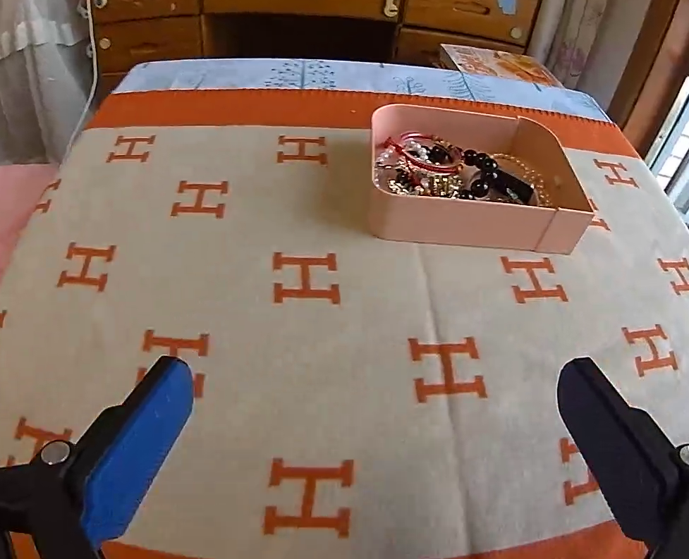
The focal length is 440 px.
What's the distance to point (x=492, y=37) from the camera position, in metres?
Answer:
0.912 m
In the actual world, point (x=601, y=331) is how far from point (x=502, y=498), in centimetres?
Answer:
15.2 cm
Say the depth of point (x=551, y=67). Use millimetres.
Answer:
952 mm
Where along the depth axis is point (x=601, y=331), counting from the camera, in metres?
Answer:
0.286 m
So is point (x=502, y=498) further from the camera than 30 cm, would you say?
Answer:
No
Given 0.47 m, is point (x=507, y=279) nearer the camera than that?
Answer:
Yes
